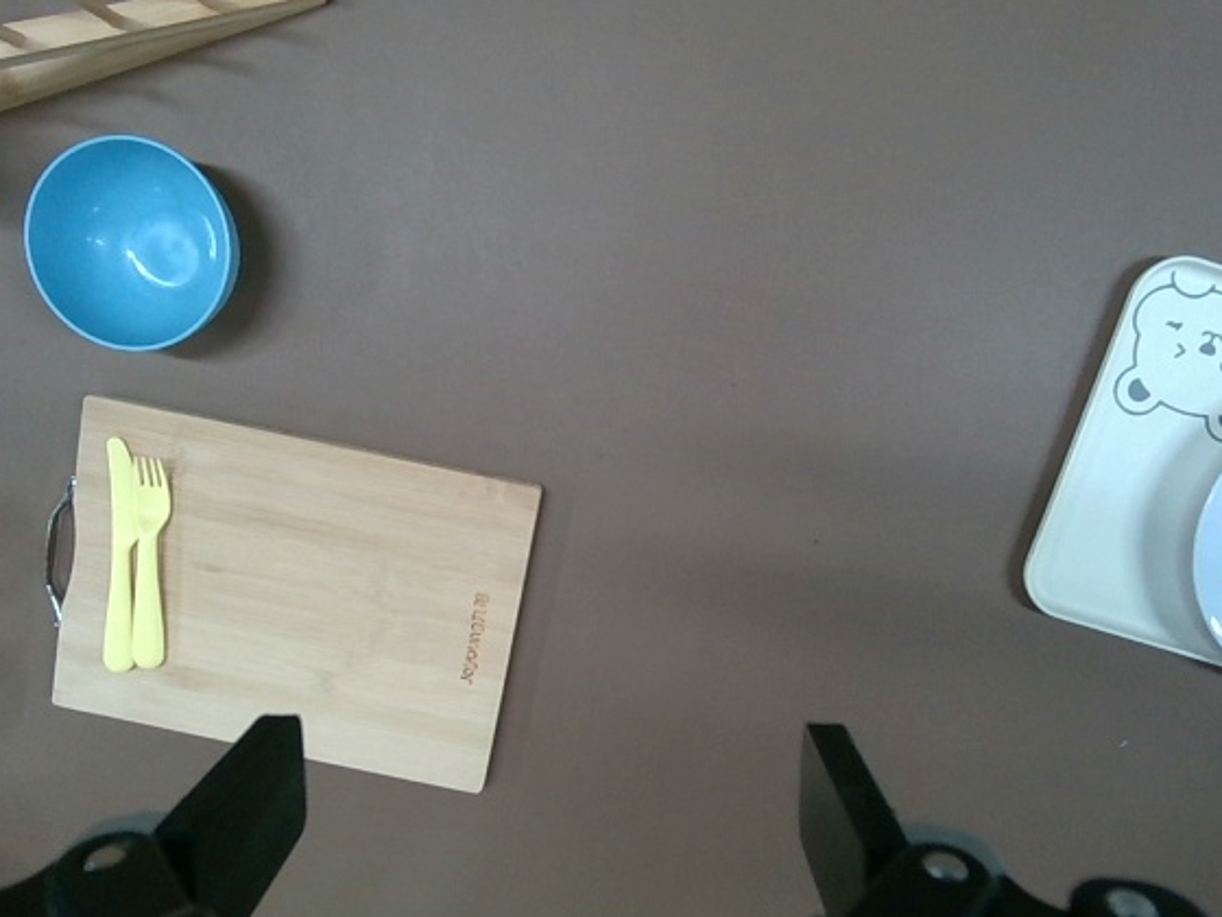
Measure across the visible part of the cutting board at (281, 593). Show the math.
Actual span ≈ 32.4 cm
Edge pixels: (76, 552), (512, 640)
Span in the image = √((512 − 76)² + (640 − 552)²) = 445 px
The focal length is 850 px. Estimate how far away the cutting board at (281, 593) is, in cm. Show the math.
Distance = focal length × actual span / span in the image = 850 × 32.4 / 445 = 61.9 cm
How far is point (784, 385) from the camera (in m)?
0.599
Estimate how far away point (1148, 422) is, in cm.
59.6
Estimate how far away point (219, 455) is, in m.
0.597
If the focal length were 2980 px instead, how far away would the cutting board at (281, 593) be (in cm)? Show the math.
Distance = focal length × actual span / span in the image = 2980 × 32.4 / 445 = 217.0 cm
